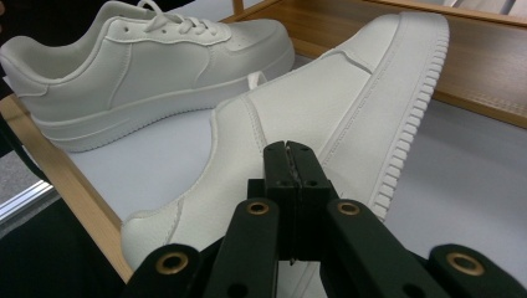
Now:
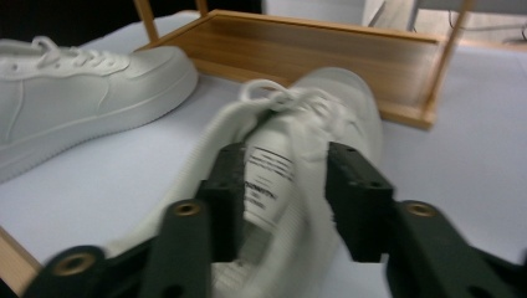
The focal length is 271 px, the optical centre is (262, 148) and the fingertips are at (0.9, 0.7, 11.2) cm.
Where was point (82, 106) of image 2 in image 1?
[181, 77]
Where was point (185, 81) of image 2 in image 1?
[284, 60]
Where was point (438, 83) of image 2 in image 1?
out of view
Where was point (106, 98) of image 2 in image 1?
[205, 71]
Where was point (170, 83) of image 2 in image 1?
[269, 61]
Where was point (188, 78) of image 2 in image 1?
[287, 57]
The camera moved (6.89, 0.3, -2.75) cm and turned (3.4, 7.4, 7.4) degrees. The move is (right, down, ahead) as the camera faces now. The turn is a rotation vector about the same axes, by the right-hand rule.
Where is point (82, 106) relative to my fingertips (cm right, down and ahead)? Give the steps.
In image 1: (181, 77)
Lens distortion: small
Without the rotation = (181, 77) rotated by (-3.4, -7.4, -7.4) degrees = (135, 104)
Disparity in x = 135 - 82 = 53 px
Pixels from centre = 135 - 262 = -127 px
Depth = (focal length · move right - pixels from centre · move ahead) / disparity = (271 · 6.89 - (-127) · (-2.75)) / 53 = (1867.19 - 349.25) / 53 = 1517.94 / 53 = 28.6 cm
Right of the camera ≈ -19.2 cm
Down from the camera ≈ -4.5 cm
Offset = (right, down, depth) - fingertips = (-19.2, -4.5, 28.6) - (0.9, 0.7, 11.2) = (-20.1, -5.2, 17.4) cm
Would the fingertips close on that exact spot? no
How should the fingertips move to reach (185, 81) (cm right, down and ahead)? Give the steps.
In image 1: (284, 60)
Lens distortion: small
Without the rotation = (284, 60) rotated by (-3.4, -7.4, -7.4) degrees = (239, 78)
Disparity in x = 239 - 185 = 54 px
Pixels from centre = 239 - 262 = -23 px
Depth = (focal length · move right - pixels from centre · move ahead) / disparity = (271 · 6.89 - (-23) · (-2.75)) / 54 = (1867.19 - 63.25) / 54 = 1803.94 / 54 = 33.4 cm
Right of the camera = (x - centre x) · depth / focal length = (185 - 262) · 33.4 / 271 = -9.5 cm
Down from the camera = (y - centre y) · depth / focal length = (81 - 148) · 33.4 / 271 = -8.3 cm
Offset = (right, down, depth) - fingertips = (-9.5, -8.3, 33.4) - (0.9, 0.7, 11.2) = (-10.4, -9.0, 22.2) cm
Would the fingertips close on that exact spot? no
